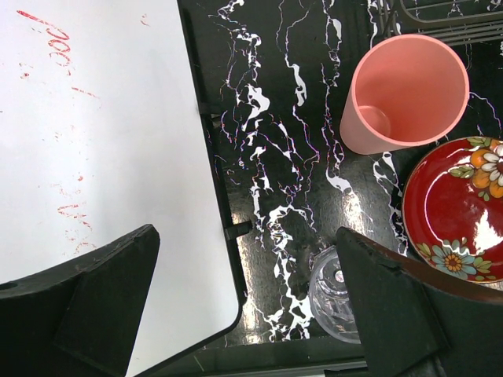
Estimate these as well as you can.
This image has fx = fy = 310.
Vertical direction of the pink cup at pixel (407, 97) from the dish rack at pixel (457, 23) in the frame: down
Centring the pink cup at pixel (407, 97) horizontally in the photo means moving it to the left.
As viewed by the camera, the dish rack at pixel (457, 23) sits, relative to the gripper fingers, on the right.
